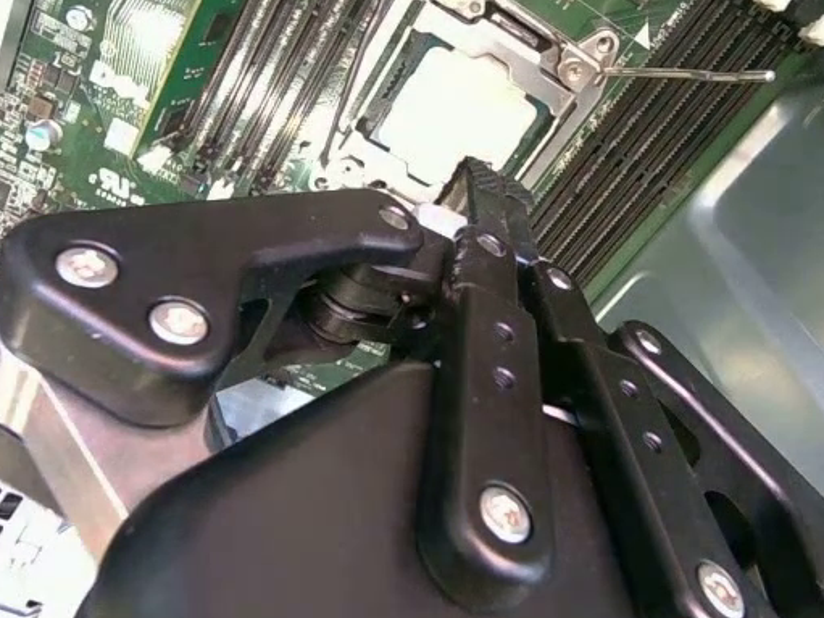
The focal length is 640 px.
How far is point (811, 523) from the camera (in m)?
0.087
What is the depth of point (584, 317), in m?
0.118
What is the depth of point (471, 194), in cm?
14.6
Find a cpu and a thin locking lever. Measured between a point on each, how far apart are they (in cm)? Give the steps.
Cpu: pixel (447, 100), depth ≈ 21.2 cm
Thin locking lever: pixel (690, 75), depth ≈ 21.2 cm
Offset in the image plane ≈ 8.1 cm
Depth offset = 21.2 − 21.2 = 0.0 cm
Straight-line distance = √(offset in the image plane² + depth offset²) = √(8.1² + 0.0²) = 8.1 cm
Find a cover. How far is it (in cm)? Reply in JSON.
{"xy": [515, 26], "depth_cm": 20.4}
